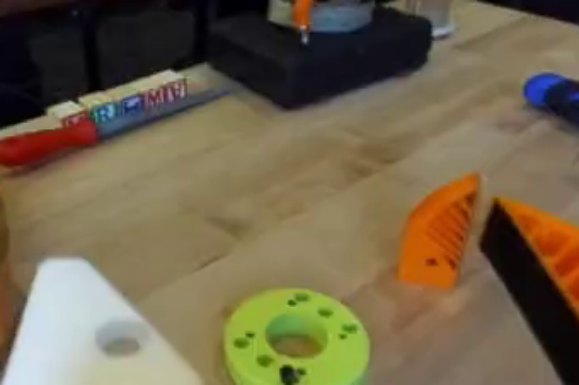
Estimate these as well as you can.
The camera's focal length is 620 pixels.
### What does the wedge measure across?
about 42mm

